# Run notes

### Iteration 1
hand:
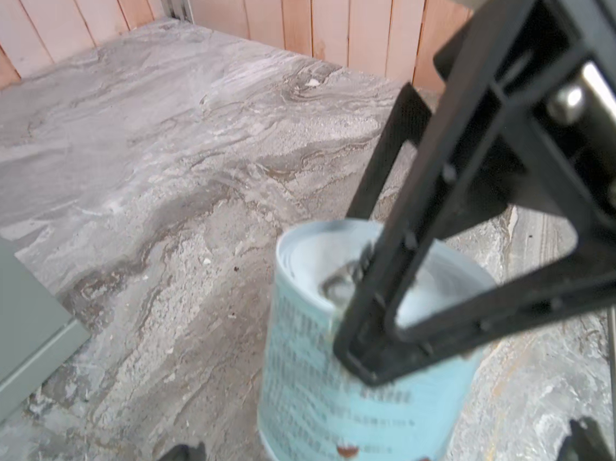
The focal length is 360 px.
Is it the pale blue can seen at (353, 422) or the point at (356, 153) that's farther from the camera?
The point at (356, 153).

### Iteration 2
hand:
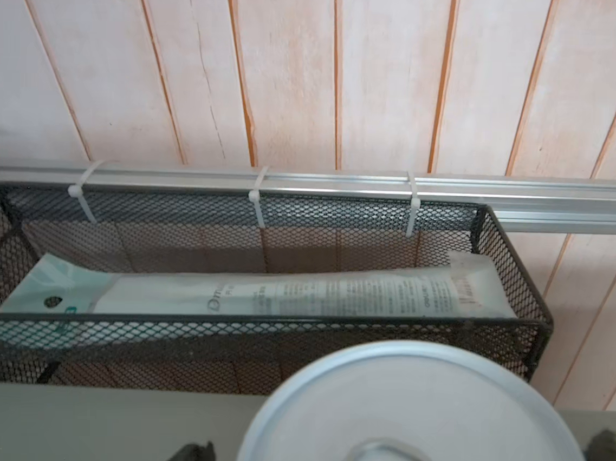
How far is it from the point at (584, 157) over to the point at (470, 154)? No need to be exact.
10 cm.
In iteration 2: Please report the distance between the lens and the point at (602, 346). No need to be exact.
37 cm.
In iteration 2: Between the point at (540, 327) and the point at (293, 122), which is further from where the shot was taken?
The point at (293, 122).
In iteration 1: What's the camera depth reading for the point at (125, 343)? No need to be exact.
28 cm.
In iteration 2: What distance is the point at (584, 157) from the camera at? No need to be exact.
26 cm.
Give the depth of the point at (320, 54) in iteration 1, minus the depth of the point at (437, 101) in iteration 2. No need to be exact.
41 cm.
